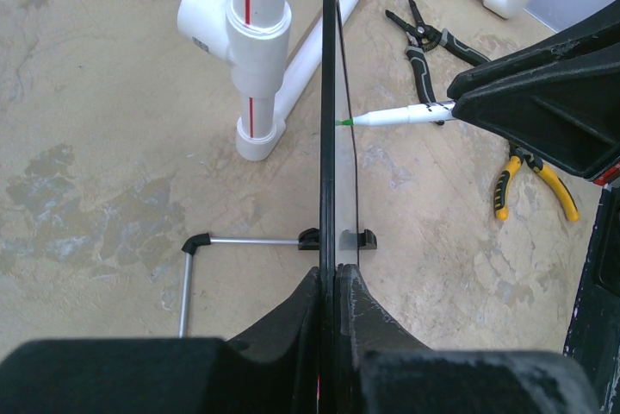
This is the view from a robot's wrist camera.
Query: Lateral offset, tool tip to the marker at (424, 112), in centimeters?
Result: 4.3 cm right
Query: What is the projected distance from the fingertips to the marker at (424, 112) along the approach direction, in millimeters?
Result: approximately 82 mm
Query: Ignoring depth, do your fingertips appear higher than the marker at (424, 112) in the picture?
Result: no
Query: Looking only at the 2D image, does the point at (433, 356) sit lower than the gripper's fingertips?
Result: yes
